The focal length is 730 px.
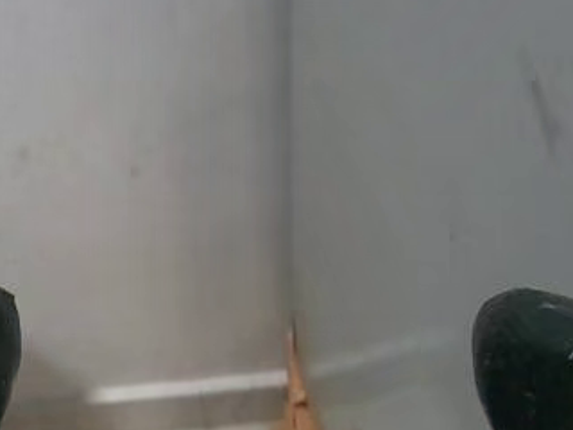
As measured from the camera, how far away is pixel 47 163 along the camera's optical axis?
62.1cm

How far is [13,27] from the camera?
0.540 metres

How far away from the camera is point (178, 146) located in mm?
628

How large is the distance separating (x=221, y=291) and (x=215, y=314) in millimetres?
34

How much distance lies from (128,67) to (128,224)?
0.544ft

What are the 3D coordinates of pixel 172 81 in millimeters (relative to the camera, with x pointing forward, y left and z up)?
(588, 92, 106)

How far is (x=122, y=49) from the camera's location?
1.850 feet

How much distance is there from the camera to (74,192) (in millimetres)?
644

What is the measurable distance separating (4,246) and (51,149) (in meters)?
0.124

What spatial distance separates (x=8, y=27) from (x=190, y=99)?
0.151m

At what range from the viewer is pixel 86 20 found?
1.790 feet

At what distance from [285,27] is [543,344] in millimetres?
501

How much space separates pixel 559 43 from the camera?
20.3 centimetres

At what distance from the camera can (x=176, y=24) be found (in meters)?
0.557

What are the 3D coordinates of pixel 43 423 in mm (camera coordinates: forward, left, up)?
(851, 298, -257)

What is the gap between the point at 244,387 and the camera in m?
0.848

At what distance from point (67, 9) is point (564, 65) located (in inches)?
16.77

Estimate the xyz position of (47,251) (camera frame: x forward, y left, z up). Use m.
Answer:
(0.686, 0.232, -0.035)
